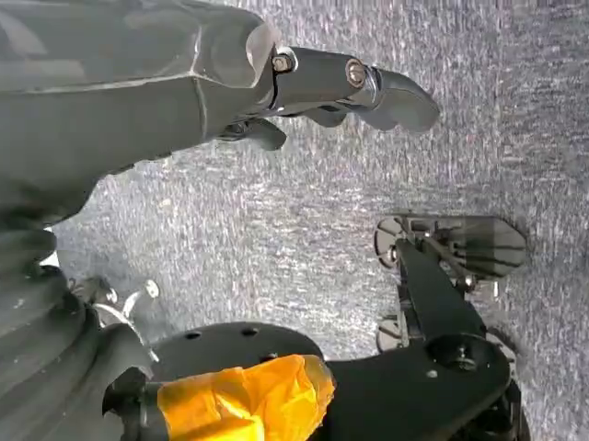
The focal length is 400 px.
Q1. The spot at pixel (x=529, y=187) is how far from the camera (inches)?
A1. approx. 21.4 inches

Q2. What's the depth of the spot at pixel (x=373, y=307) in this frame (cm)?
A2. approx. 75.1 centimeters

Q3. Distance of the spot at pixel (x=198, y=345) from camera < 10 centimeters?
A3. no

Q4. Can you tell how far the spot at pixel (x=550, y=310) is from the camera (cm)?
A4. approx. 56.8 centimeters

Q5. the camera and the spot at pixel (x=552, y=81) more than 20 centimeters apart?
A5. yes

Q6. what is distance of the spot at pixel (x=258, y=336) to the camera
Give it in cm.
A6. approx. 22.3 centimeters

